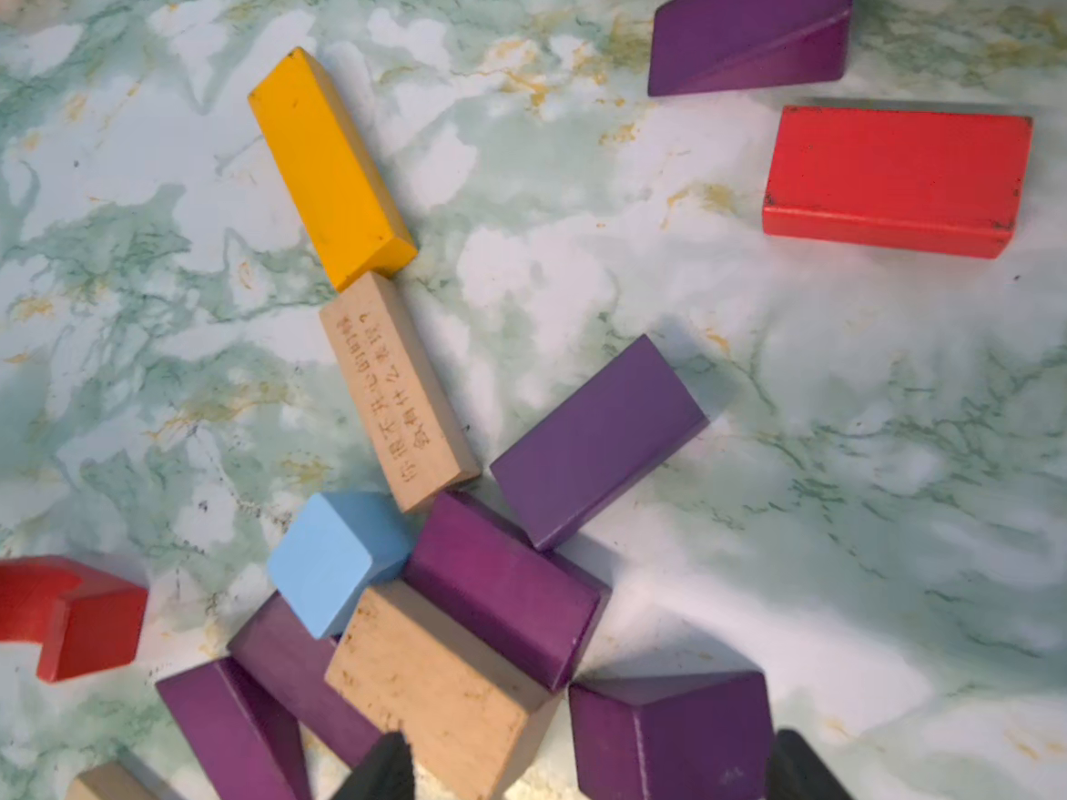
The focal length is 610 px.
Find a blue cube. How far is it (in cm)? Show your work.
Location: (341, 560)
Endpoints: (299, 515), (371, 585)
Size in pixels = sqrt((371 - 299)^2 + (585 - 515)^2) = 100 px
True size: about 3.1 cm
Depth = focal length * true size / size in pixels = 610 * 3.1 / 100 = 18.9 cm
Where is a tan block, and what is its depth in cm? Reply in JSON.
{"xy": [440, 697], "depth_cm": 16.3}
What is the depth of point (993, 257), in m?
0.160
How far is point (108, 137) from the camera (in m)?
0.277
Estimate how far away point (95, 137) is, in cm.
28.0
